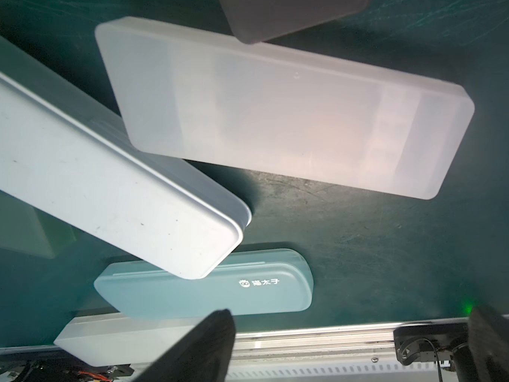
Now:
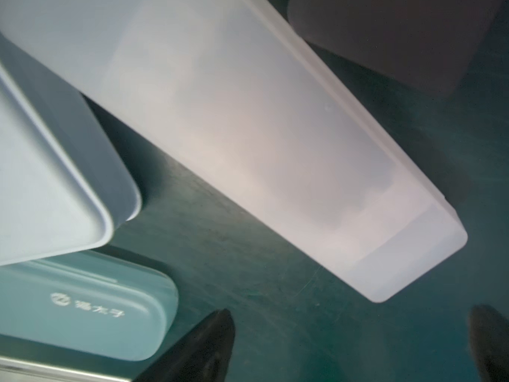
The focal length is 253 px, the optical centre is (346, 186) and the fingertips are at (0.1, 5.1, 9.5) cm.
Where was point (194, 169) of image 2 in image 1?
[261, 169]
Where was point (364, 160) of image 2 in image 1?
[348, 94]
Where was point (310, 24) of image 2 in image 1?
[249, 30]
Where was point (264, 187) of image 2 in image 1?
[301, 156]
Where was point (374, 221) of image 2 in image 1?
[385, 134]
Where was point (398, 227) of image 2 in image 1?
[408, 129]
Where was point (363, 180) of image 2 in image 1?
[360, 108]
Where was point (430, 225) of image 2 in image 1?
[433, 111]
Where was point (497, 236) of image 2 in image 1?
out of view
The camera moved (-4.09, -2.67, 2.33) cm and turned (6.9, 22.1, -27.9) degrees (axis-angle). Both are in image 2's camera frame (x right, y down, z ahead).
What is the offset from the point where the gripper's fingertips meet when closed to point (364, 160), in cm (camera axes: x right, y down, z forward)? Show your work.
Same point in image 1: (348, 94)
Lens distortion: small
Without the rotation = (348, 94) rotated by (-6.9, -22.1, 27.9) degrees = (289, 111)
Parallax in x = 289 − 364 = -75 px
Pixels from centre = 289 − 346 = -57 px
Depth = (focal length × move right − pixels from centre × move ahead) / parallax = (253 × (-4.09) − (-57) × 2.33) / (-75) = (-1034.77 − (-132.81)) / (-75) = -901.96 / (-75) = 12.0 cm
Right of the camera = (x − centre x) × depth / focal length = (364 − 346) × 12.0 / 253 = 0.9 cm
Down from the camera = (y − centre y) × depth / focal length = (160 − 186) × 12.0 / 253 = -1.2 cm
From the fingertips = (right, down, depth) − fingertips = (0.9, -1.2, 12.0) − (0.1, 5.1, 9.5) = (0.8, -6.3, 2.5) cm
Between the fingers? no
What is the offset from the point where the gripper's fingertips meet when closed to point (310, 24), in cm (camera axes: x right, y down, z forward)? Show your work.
Same point in image 1: (249, 30)
Lens distortion: small, but non-square pixels can throw off triangulation
Depth ≈ 8.7 cm
Right of the camera ≈ -1.3 cm
Down from the camera ≈ -5.2 cm
From the fingertips = (right, down, depth) − fingertips = (-1.3, -5.2, 8.7) − (0.1, 5.1, 9.5) = (-1.4, -10.3, -0.8) cm
Between the fingers? no
